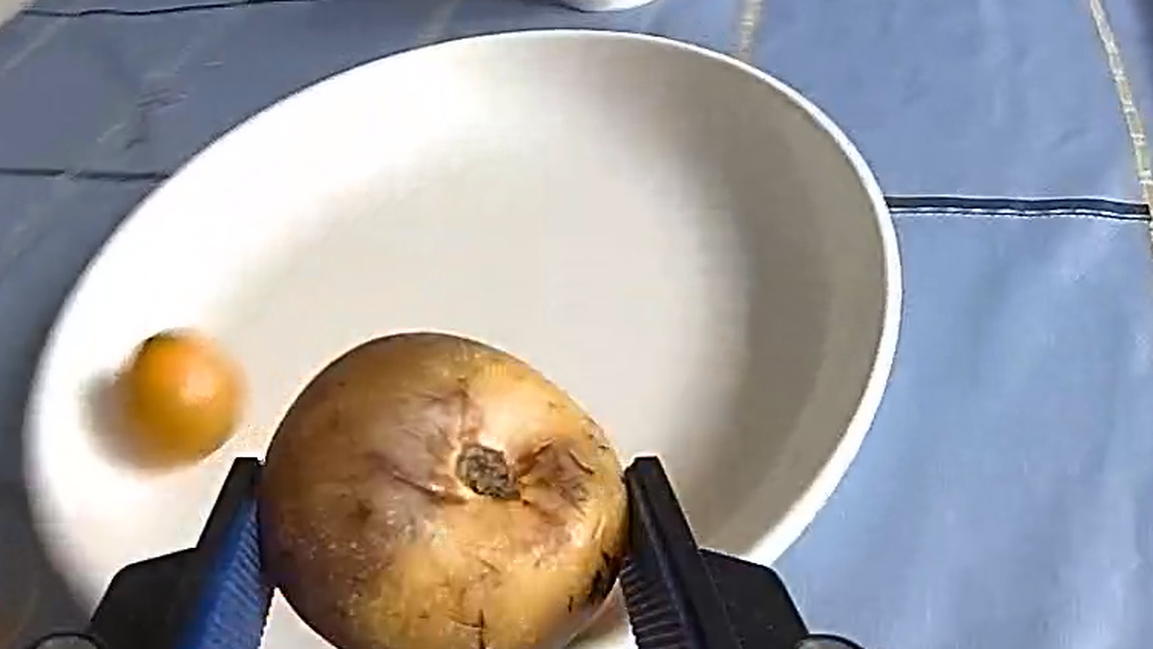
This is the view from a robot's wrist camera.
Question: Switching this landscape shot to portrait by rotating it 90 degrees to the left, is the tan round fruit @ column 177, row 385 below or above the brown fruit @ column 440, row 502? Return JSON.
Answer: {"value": "below"}

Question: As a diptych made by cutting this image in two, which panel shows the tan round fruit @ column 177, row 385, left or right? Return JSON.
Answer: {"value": "left"}

